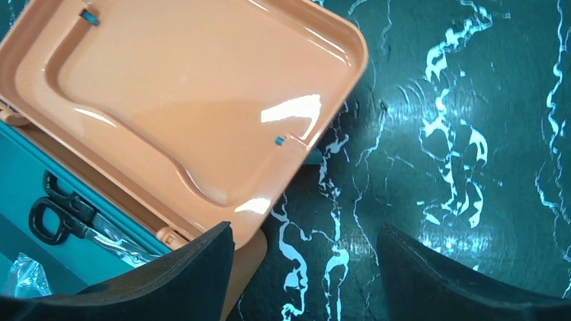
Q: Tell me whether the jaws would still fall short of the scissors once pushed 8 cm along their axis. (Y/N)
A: N
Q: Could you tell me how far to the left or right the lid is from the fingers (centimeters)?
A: To be in line with the lid, the fingertips should slide 7.7 cm left.
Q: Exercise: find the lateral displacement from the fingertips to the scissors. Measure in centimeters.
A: Compared with the fingertips, the scissors sit off to the side by 15.0 cm left.
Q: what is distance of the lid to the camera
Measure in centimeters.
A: The picture puts the lid at a depth of 22.4 cm.
